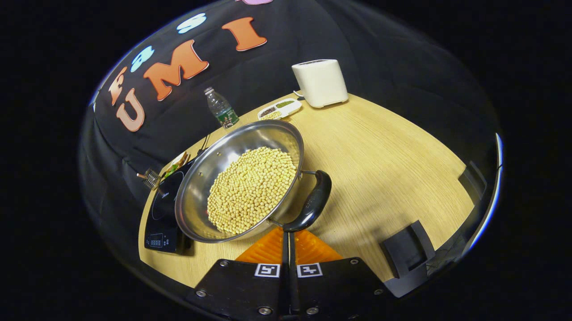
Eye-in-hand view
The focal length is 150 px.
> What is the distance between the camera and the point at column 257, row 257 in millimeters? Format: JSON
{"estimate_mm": 81}
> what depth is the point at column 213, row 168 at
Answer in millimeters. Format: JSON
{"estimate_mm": 287}
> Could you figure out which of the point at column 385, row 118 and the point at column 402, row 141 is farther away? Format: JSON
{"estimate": "point at column 385, row 118"}
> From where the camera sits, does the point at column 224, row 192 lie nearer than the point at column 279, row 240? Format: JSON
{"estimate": false}
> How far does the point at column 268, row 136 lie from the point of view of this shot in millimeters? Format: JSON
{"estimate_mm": 268}
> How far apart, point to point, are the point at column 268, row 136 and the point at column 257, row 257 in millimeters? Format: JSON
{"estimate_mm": 232}
